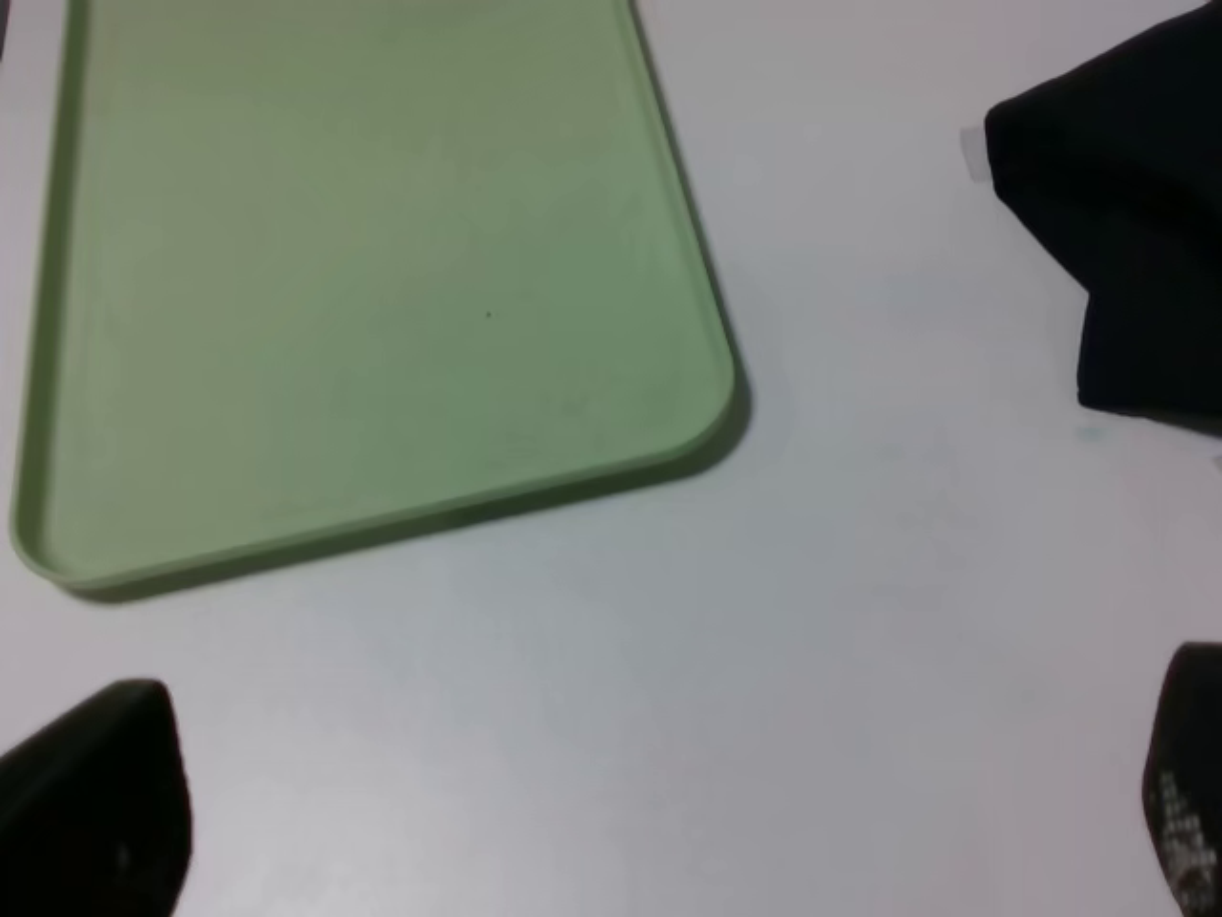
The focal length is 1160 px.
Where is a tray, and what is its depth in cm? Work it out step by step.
Position in the image: (375, 276)
Edges: (39, 296), (713, 296)
Size in the image = 713 - 39 = 674 px
Real size ≈ 26.4 cm
Depth = focal length × real size / size in the image = 1160 × 26.4 / 674 = 45.4 cm
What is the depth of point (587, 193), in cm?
47.0
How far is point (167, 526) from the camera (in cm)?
41.1
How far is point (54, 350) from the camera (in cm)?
45.2
